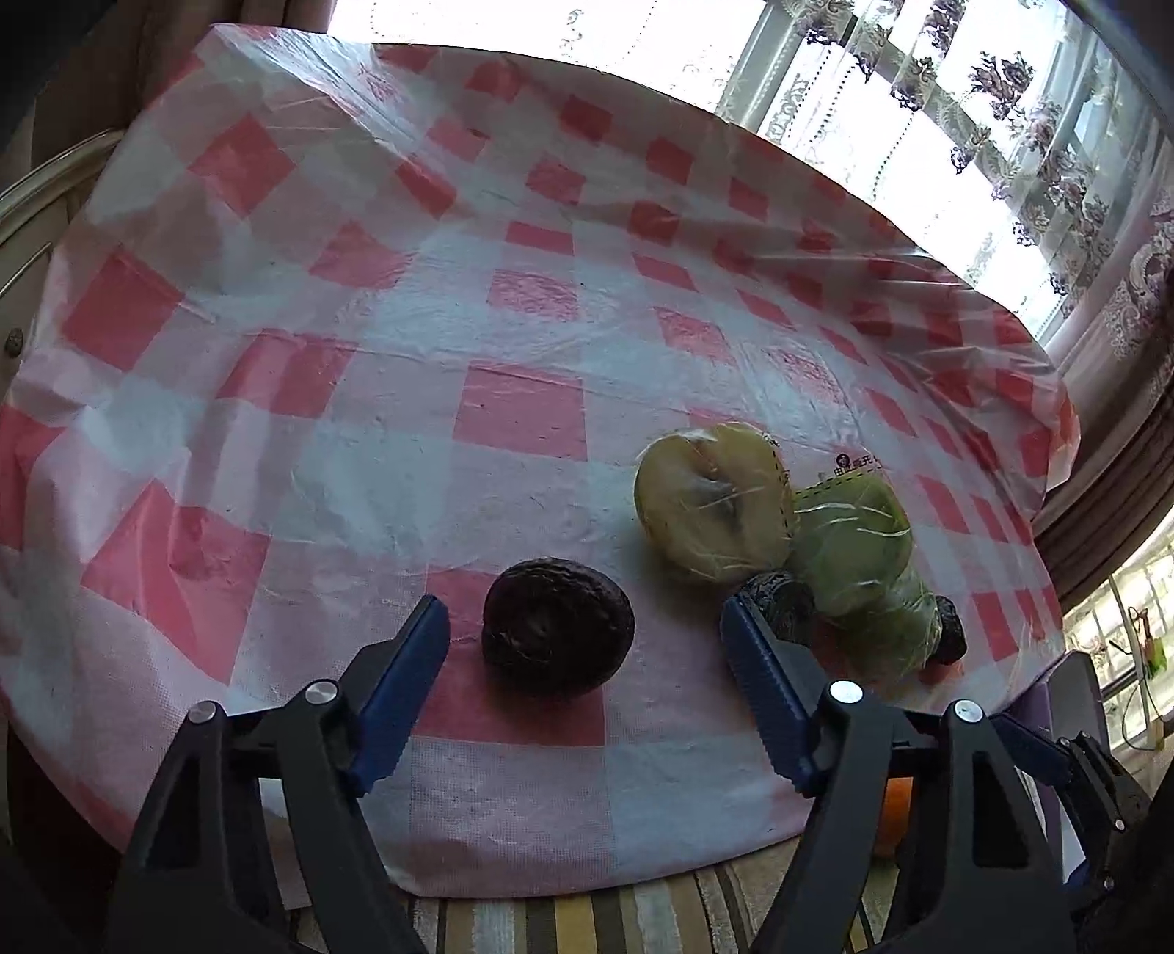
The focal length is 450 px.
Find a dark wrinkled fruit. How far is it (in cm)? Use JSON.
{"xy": [560, 627], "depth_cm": 11.5}
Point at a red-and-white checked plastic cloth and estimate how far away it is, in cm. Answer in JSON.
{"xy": [373, 323], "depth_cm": 20.4}
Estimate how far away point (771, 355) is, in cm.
32.3
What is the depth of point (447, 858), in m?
0.08
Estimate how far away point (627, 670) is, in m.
0.14
